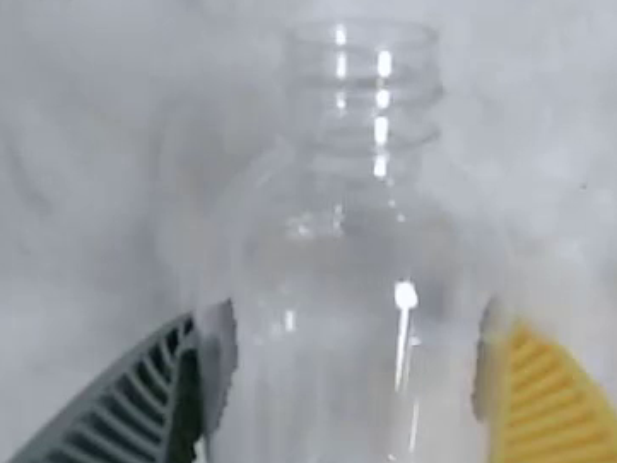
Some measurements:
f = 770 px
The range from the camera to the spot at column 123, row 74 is 11.6 cm.
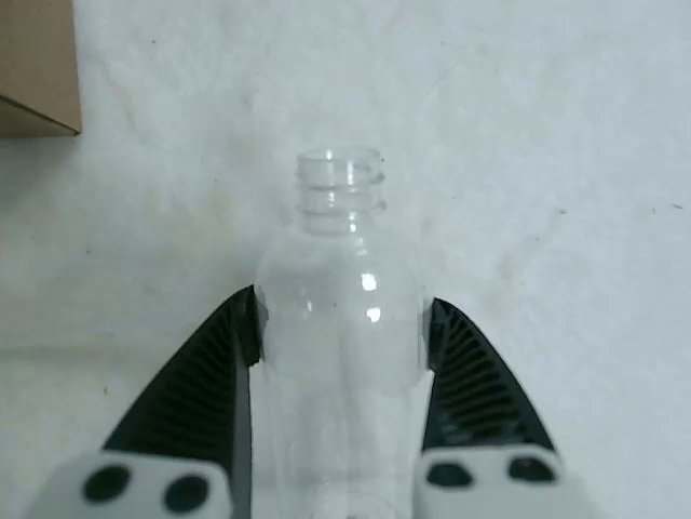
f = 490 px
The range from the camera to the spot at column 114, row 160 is 15.5 cm.
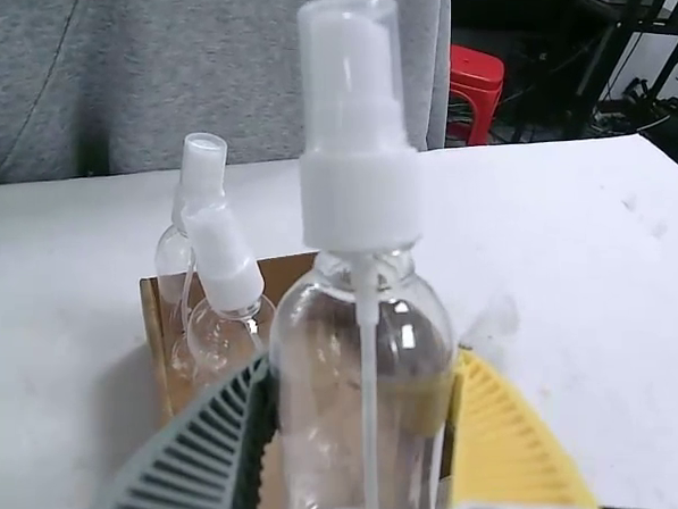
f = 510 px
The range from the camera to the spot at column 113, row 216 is 37.5 cm.
